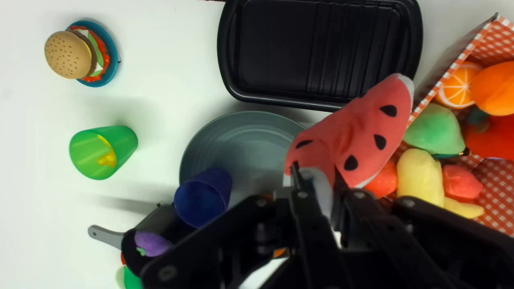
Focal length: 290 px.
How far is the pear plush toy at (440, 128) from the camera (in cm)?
34.6
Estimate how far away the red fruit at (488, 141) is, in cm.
34.1
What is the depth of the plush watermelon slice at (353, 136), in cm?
18.0
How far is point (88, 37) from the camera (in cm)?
43.3
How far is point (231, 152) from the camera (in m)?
0.477
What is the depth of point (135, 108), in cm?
49.2
